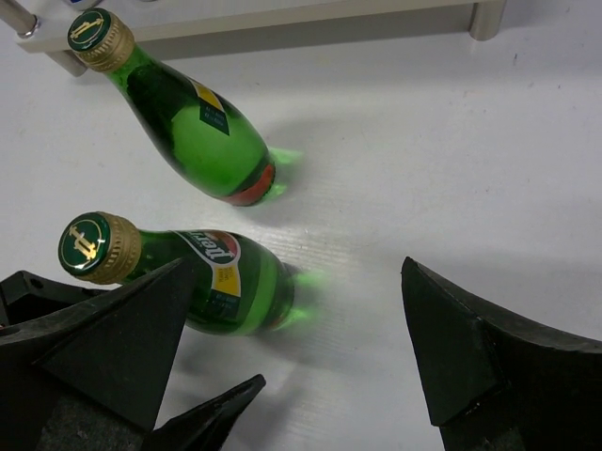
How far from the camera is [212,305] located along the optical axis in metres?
0.186

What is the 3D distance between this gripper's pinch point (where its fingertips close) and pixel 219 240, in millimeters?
71

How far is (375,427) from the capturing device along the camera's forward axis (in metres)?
0.261

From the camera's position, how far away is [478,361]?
0.078 m

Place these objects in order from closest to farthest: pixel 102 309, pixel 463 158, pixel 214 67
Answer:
pixel 102 309 → pixel 463 158 → pixel 214 67

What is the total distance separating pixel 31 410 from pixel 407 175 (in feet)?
0.929

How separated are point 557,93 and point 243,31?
30.8cm

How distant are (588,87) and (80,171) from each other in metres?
0.489

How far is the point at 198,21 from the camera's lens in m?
0.331

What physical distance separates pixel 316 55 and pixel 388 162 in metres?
0.138

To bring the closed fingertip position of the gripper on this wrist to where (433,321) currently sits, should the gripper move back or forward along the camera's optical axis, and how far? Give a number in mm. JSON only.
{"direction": "back", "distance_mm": 41}

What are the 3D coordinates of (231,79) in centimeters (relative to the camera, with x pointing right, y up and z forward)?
(-8.0, 15.0, 38.3)

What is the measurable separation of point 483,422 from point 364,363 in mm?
209

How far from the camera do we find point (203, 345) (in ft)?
1.024

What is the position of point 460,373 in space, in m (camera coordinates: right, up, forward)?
(0.036, -0.036, 0.088)

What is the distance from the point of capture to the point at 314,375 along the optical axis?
0.926ft

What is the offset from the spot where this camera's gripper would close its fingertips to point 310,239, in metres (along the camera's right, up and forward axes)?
(0.007, 0.005, 0.164)

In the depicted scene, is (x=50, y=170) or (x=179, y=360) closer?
(x=179, y=360)

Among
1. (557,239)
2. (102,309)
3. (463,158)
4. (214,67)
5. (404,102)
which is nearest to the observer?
(102,309)

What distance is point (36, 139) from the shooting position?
1.437 ft

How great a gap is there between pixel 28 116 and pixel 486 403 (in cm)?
56.5

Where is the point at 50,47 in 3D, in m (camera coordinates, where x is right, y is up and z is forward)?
(-0.275, 0.188, 0.390)

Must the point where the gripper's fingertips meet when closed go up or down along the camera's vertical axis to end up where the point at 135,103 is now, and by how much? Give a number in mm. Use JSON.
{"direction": "up", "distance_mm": 86}

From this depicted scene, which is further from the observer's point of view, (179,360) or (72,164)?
(72,164)

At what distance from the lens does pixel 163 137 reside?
0.747 feet

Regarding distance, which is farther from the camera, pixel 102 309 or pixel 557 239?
pixel 557 239

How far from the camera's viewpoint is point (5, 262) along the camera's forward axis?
0.397 metres
